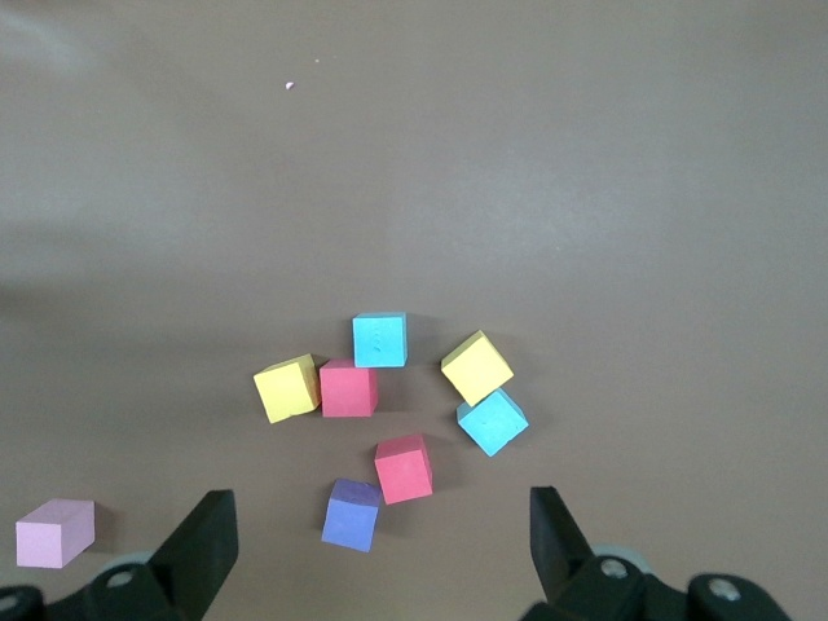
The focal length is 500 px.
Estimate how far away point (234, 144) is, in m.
0.633
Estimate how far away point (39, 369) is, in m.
0.680
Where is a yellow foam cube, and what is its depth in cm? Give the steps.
Pixel: (475, 368)
Opposite edges: (458, 347), (492, 390)
Span in the image = sqrt((492 - 458)^2 + (390 - 347)^2) = 55 px
True span: about 6.4 cm
Depth = focal length * true span / span in the image = 500 * 6.4 / 55 = 58.2 cm
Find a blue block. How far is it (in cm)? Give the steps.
Pixel: (496, 419)
Opposite edges: (471, 435), (513, 399)
Span in the image = sqrt((513 - 471)^2 + (435 - 399)^2) = 55 px
True span: about 6.4 cm
Depth = focal length * true span / span in the image = 500 * 6.4 / 55 = 58.2 cm
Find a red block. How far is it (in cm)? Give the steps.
Pixel: (404, 468)
Opposite edges: (396, 439), (411, 498)
Span in the image = sqrt((411 - 396)^2 + (498 - 439)^2) = 61 px
True span: about 7.4 cm
Depth = focal length * true span / span in the image = 500 * 7.4 / 61 = 60.7 cm
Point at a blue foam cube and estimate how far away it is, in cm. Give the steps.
Pixel: (381, 339)
Opposite edges: (353, 339), (406, 339)
Span in the image = 406 - 353 = 53 px
True span: about 6.3 cm
Depth = focal length * true span / span in the image = 500 * 6.3 / 53 = 59.4 cm
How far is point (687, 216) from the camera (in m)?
0.610
